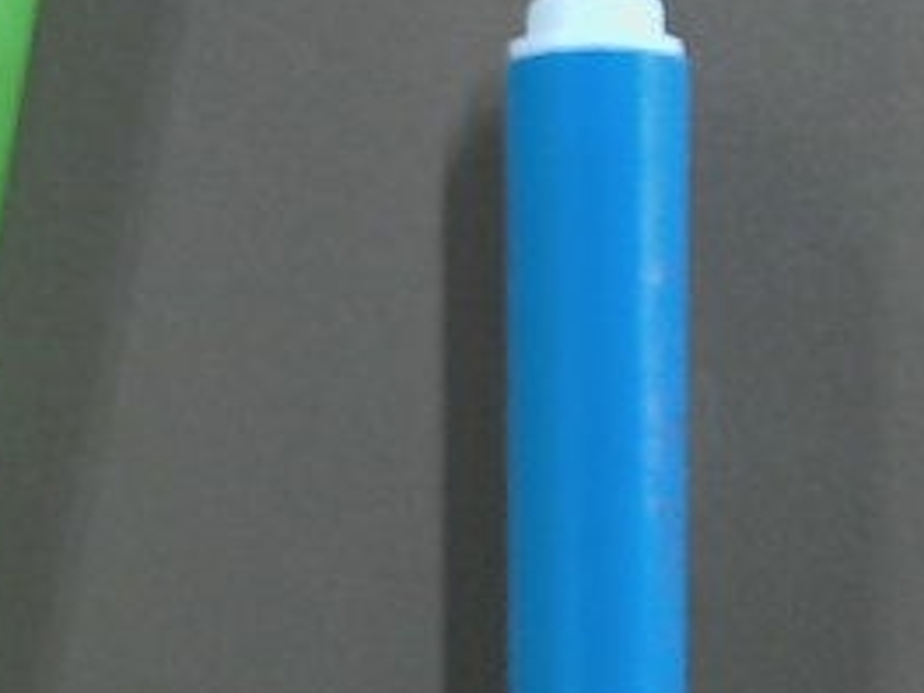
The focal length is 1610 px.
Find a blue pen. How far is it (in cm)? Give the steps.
Position in the image: (596, 82)
Endpoints: (512, 558), (684, 558)
Apparent size = 684 - 512 = 172 px
Real size: about 1.6 cm
Depth = focal length * real size / apparent size = 1610 * 1.6 / 172 = 15.0 cm
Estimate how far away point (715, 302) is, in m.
0.174
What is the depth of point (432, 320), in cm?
17.4
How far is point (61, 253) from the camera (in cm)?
17.4
